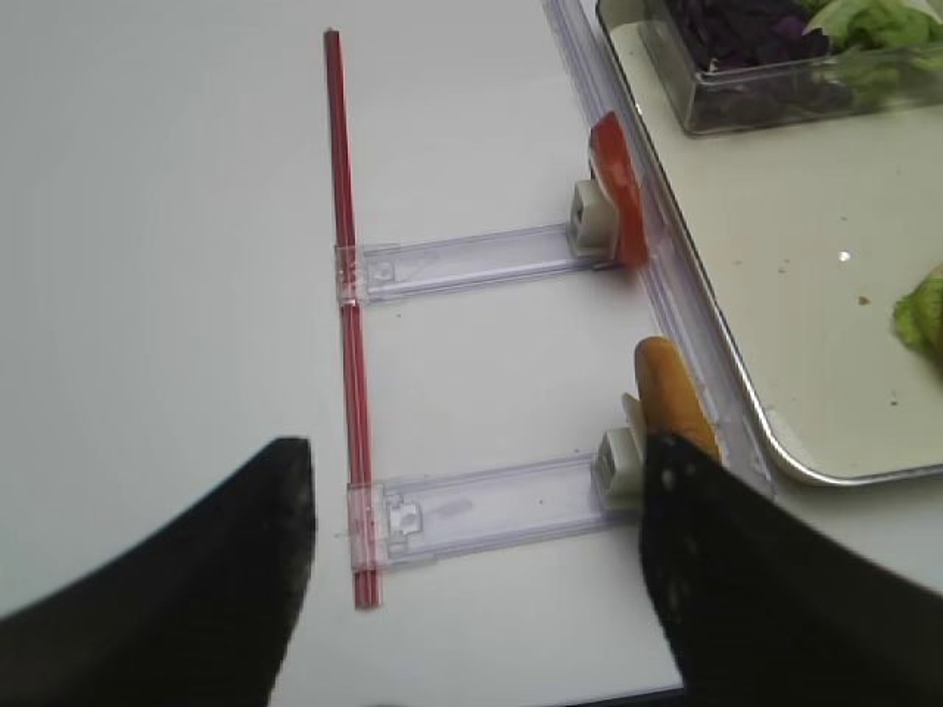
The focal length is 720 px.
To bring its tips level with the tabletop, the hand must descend 208 mm.
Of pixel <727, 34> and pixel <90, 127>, pixel <727, 34> is higher.
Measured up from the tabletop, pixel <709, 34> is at 27 mm.
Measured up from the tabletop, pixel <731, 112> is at 15 mm.
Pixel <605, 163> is 59 mm above the tabletop.
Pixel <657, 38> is 17 mm above the tabletop.
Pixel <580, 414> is 0 mm above the tabletop.
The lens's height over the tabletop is 325 mm.
